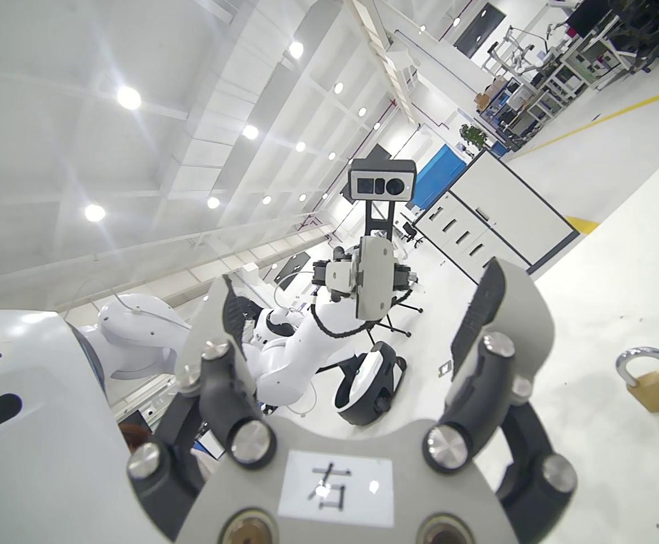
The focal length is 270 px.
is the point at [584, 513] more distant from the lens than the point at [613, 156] no
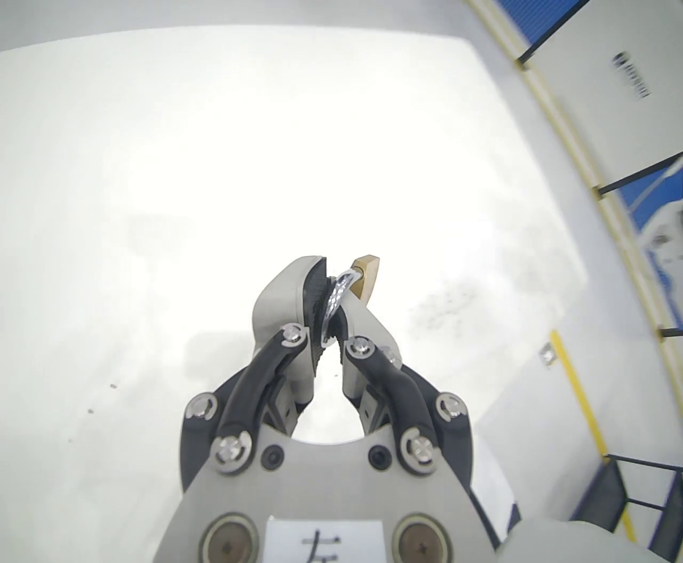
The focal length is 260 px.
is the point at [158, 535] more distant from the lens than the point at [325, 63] no
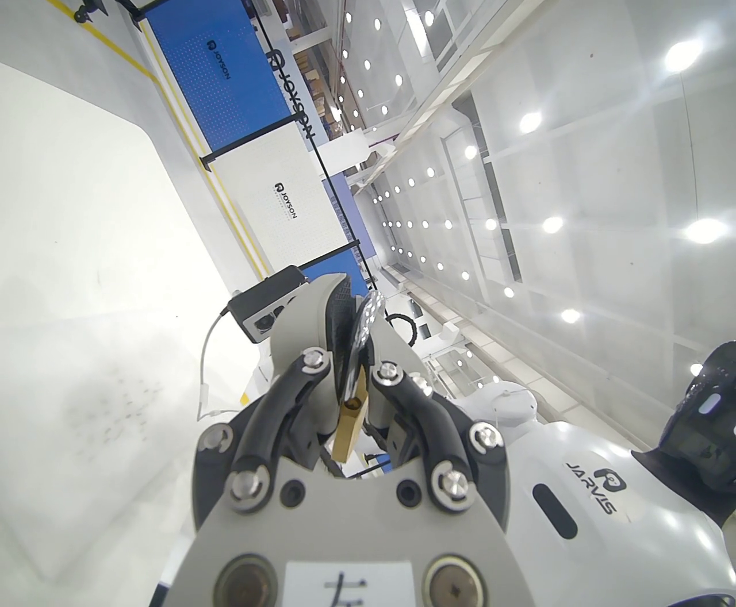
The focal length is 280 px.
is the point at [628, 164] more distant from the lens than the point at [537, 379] no
